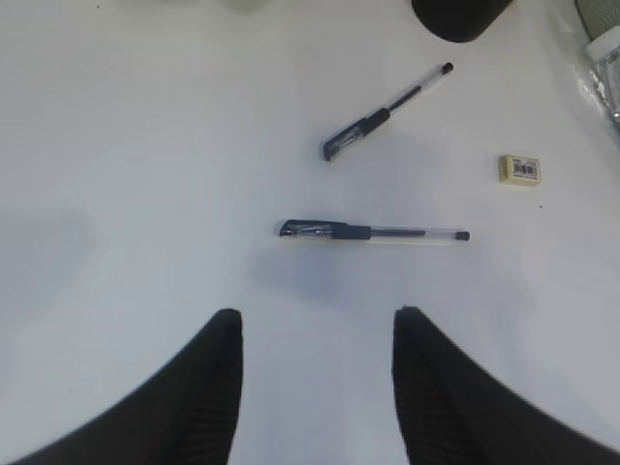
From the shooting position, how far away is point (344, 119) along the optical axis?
0.38 m

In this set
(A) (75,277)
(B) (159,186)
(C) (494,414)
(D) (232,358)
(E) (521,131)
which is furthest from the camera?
(E) (521,131)

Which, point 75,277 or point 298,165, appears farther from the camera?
point 298,165

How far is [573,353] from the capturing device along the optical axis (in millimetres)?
377

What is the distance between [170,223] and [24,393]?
126mm

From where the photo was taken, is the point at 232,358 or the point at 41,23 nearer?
the point at 232,358

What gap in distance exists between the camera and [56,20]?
1.098 ft

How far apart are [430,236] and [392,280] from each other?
0.05 metres

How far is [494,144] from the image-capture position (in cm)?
41.1

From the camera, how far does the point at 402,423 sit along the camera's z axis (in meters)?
0.11

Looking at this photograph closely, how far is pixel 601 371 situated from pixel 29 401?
403mm

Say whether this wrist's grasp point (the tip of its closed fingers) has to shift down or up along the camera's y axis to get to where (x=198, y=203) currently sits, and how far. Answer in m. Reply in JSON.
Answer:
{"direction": "up", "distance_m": 0.041}

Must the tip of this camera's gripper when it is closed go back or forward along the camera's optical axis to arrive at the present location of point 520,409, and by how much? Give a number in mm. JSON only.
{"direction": "back", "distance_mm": 45}

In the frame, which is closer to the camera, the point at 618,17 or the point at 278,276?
the point at 278,276

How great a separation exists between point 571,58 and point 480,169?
169mm

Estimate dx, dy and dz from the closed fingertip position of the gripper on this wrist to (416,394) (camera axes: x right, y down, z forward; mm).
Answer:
(20, 5, -21)

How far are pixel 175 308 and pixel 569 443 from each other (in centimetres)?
27.0

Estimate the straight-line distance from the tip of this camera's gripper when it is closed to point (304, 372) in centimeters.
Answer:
20.9

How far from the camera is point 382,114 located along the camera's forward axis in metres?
0.38

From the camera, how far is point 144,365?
29.2 cm

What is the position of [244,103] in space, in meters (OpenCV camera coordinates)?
(-0.049, -0.085, 0.357)

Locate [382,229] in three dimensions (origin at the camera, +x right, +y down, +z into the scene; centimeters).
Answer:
(5.4, 0.9, 35.9)

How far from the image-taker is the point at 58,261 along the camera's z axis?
294 millimetres

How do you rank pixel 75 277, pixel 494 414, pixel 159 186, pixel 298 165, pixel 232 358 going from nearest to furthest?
pixel 494 414, pixel 232 358, pixel 75 277, pixel 159 186, pixel 298 165

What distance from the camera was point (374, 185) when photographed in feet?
1.21

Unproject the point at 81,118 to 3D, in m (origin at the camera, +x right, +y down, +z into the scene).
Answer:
(-0.153, -0.066, 0.321)
